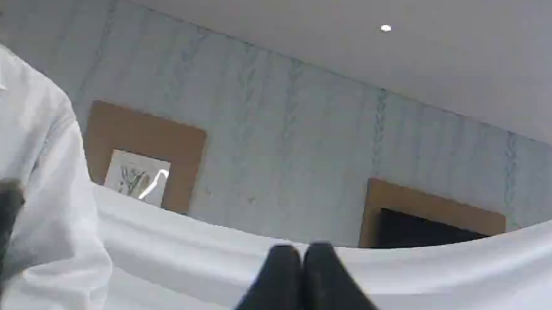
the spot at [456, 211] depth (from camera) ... 375 cm
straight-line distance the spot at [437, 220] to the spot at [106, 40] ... 240 cm
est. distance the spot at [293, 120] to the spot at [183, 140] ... 71 cm
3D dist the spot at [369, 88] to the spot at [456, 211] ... 100 cm
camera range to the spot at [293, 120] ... 368 cm
